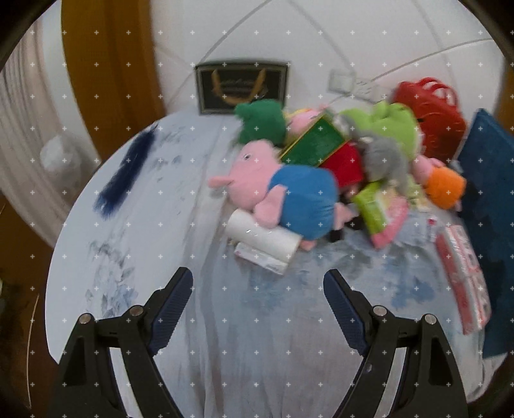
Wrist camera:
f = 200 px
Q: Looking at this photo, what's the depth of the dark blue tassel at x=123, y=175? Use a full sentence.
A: The dark blue tassel at x=123, y=175 sits 0.361 metres from the camera.
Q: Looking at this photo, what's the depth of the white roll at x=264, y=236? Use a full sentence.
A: The distance between the camera and the white roll at x=264, y=236 comes out to 0.249 metres.
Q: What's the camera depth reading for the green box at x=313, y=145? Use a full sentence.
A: In camera coordinates, the green box at x=313, y=145 has a depth of 0.270 metres.
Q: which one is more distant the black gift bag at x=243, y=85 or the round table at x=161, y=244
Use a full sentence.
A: For the black gift bag at x=243, y=85 versus the round table at x=161, y=244, the deeper object is the black gift bag.
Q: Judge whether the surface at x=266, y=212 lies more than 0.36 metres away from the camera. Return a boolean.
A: false
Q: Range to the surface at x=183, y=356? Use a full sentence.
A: The estimated depth of the surface at x=183, y=356 from the camera is 0.183 metres.
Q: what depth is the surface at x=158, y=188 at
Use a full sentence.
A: Along the camera's viewing axis, the surface at x=158, y=188 is 0.361 metres out.
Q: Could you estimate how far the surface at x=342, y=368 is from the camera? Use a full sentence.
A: The picture puts the surface at x=342, y=368 at a depth of 0.176 metres.
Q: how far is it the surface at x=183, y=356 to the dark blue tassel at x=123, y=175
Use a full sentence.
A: A straight line from the surface at x=183, y=356 to the dark blue tassel at x=123, y=175 would be 0.376 metres long.
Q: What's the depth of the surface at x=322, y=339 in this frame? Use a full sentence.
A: From the lens, the surface at x=322, y=339 is about 0.203 metres away.
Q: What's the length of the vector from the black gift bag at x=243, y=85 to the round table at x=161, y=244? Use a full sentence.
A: Measured in 3D, the distance from the black gift bag at x=243, y=85 to the round table at x=161, y=244 is 0.473 metres.
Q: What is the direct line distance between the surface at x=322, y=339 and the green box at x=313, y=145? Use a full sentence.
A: As the crow flies, the surface at x=322, y=339 to the green box at x=313, y=145 is 0.268 metres.
